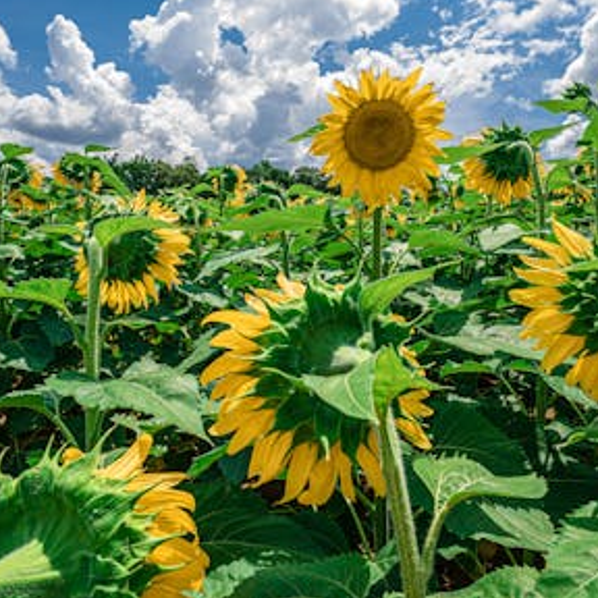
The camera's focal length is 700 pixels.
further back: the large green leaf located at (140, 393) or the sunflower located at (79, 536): The large green leaf
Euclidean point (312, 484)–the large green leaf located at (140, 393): 27 cm
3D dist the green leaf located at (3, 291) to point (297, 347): 49 cm
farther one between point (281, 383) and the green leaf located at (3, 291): The green leaf located at (3, 291)
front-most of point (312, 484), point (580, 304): Point (312, 484)
